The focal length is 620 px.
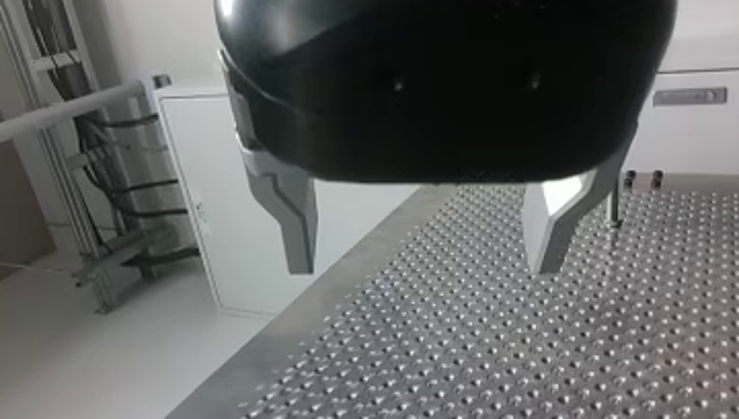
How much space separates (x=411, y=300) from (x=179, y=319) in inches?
64.25

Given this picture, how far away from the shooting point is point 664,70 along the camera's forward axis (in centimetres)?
110.0

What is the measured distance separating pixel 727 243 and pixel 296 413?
0.420 m

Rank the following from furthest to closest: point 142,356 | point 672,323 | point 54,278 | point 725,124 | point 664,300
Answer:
1. point 54,278
2. point 142,356
3. point 725,124
4. point 664,300
5. point 672,323

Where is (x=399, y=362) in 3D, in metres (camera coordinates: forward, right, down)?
(0.469, 0.023, 0.116)

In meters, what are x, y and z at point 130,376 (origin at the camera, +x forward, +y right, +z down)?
(1.757, -0.677, 0.474)

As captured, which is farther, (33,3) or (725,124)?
(33,3)

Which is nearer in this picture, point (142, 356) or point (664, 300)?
point (664, 300)

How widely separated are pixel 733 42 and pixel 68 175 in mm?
1847

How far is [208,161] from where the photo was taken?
5.679 feet

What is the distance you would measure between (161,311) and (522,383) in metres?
1.859

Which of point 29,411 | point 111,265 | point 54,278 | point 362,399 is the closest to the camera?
point 362,399

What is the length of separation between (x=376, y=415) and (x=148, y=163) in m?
1.937

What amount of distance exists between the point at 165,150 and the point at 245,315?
0.629m

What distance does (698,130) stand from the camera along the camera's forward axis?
3.649 feet

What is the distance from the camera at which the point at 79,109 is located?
74.69 inches

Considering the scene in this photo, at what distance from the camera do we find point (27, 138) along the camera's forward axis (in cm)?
253.9

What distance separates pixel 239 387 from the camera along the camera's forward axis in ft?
1.541

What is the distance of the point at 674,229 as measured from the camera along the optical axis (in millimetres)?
612

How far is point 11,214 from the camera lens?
258.8 centimetres

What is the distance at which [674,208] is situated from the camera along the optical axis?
65.6cm

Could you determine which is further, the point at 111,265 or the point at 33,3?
the point at 111,265

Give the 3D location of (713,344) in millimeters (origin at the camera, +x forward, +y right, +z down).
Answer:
(439, 244, 96)
